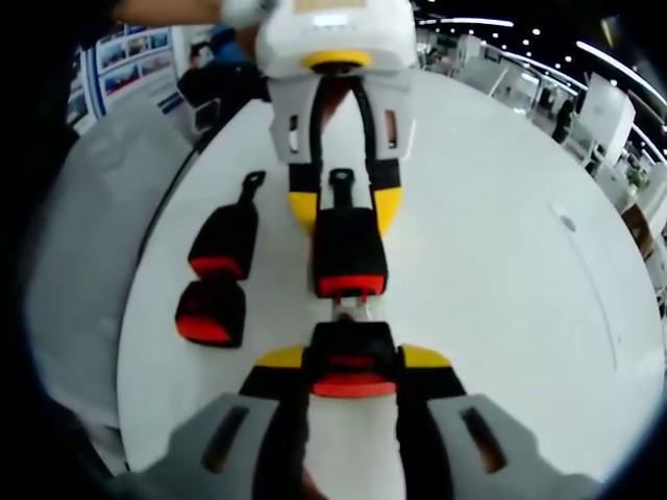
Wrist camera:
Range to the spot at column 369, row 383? roughly 10.5 cm
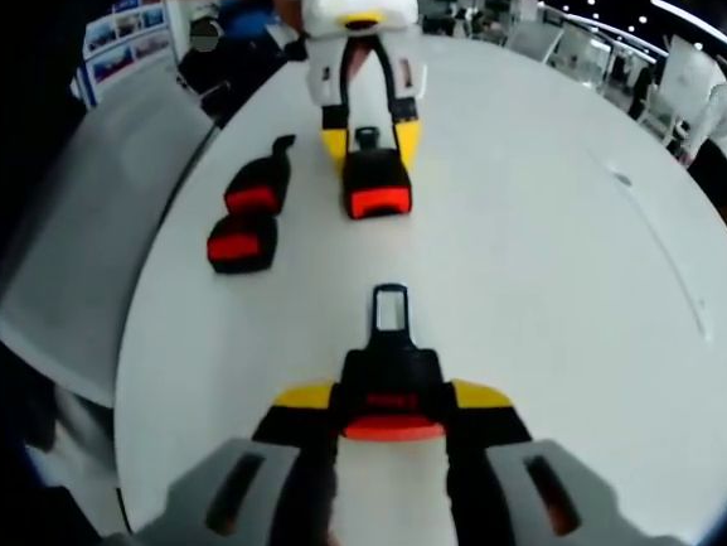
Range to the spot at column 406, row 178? roughly 18.5 cm
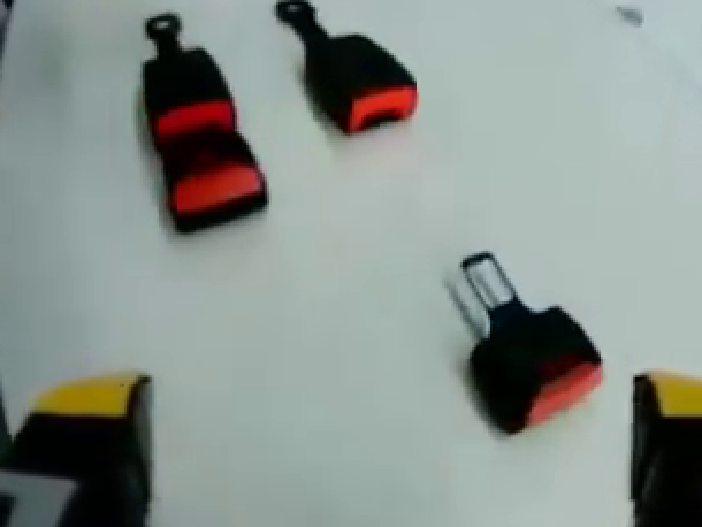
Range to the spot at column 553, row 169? roughly 29.1 cm
